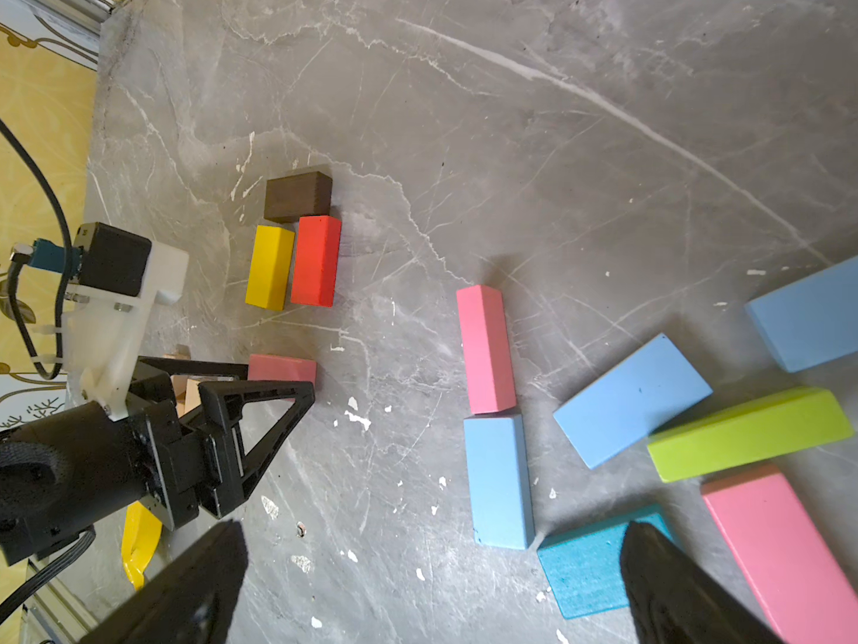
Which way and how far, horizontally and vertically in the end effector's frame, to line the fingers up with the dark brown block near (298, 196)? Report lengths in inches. Left: 3.8 inches, then up: 1.3 inches.
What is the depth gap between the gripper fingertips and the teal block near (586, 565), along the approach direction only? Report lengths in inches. Approximately 2.0 inches.
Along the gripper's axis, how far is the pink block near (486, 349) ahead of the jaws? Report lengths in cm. Approximately 10.8 centimetres.
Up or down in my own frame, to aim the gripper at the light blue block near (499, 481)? Down.
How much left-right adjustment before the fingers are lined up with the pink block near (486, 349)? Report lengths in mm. Right: 30 millimetres.
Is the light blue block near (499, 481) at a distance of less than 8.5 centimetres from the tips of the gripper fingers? No.
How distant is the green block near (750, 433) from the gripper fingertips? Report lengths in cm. Approximately 12.7 centimetres.
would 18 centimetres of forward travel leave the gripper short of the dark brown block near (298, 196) Yes.
